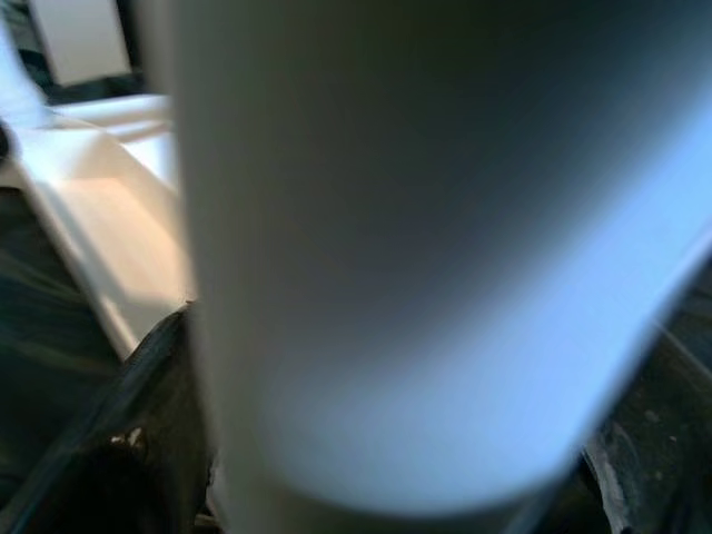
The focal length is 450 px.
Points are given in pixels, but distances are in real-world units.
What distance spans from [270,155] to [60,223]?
8.23 inches

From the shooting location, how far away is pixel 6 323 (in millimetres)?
176

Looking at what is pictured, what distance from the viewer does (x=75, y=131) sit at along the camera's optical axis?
0.257 metres

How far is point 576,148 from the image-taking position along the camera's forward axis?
0.048 m

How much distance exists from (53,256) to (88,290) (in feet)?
0.123

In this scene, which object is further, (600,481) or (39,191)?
(39,191)

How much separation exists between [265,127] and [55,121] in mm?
277

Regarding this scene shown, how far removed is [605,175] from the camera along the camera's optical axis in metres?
0.051

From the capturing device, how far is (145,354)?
0.205 feet

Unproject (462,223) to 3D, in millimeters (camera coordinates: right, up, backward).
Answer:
(12, 4, -49)

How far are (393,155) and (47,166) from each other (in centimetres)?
25.7

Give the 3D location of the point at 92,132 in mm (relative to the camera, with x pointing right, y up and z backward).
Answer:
(-152, 73, -259)

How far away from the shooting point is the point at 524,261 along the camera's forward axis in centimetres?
5.2

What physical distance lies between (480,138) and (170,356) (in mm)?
52

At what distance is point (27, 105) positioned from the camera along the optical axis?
0.257m

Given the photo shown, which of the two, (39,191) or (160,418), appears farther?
(39,191)

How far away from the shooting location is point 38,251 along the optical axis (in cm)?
21.2

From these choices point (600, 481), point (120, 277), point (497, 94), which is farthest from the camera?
point (120, 277)

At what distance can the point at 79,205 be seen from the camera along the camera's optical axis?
0.744 feet

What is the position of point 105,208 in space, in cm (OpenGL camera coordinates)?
(-12.8, 2.6, -22.9)

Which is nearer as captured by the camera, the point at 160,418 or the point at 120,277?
the point at 160,418

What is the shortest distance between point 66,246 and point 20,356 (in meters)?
0.061

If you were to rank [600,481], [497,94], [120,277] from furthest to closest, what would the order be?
[120,277]
[600,481]
[497,94]
